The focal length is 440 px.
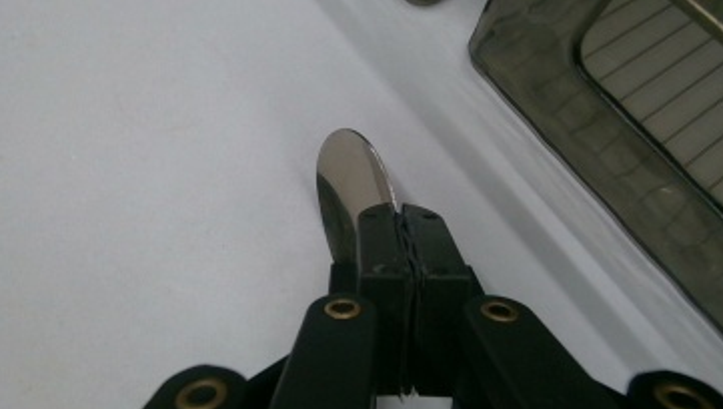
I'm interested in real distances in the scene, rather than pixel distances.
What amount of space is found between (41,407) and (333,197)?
0.302ft

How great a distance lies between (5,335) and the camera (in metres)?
0.114

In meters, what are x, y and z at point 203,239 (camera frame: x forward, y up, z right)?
(0.128, -0.010, -0.047)

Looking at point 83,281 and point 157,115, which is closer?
point 83,281

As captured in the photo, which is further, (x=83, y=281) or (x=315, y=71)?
(x=315, y=71)

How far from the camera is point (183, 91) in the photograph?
0.146 metres

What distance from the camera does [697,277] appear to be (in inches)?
4.87

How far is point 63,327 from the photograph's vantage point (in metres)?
0.115

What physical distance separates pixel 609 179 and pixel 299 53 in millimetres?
111

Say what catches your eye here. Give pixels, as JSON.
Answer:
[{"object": "spoon", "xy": [353, 181]}]

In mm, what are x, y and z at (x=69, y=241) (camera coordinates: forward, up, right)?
(124, -11, -85)

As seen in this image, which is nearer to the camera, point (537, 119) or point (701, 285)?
point (701, 285)

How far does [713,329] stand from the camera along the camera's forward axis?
0.131m

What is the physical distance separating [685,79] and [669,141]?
3.0cm

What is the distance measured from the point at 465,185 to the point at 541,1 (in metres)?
0.056

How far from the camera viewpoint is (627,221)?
13.5 centimetres

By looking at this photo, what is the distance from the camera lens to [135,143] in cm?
13.8

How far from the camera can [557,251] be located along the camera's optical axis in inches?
5.32
